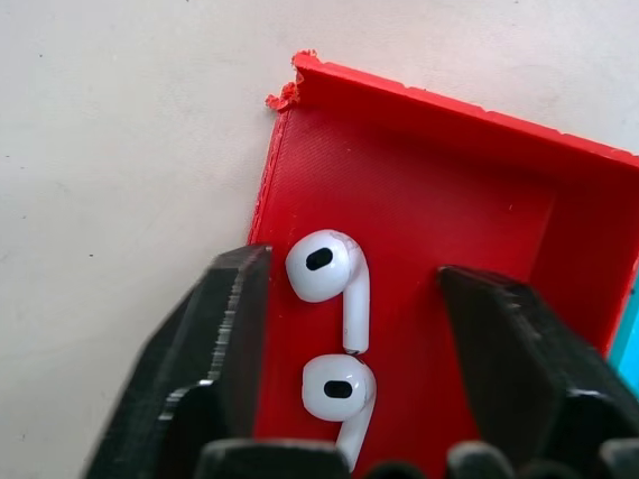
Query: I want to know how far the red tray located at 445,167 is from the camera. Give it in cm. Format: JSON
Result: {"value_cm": 10.7}
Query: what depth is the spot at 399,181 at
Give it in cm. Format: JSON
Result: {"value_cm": 10.6}
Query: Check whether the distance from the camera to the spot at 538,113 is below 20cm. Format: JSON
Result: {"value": true}
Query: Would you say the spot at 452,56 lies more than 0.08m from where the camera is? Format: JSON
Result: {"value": true}
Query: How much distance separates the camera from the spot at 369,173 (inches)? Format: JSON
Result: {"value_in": 4.2}
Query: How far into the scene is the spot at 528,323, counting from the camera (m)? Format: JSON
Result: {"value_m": 0.068}
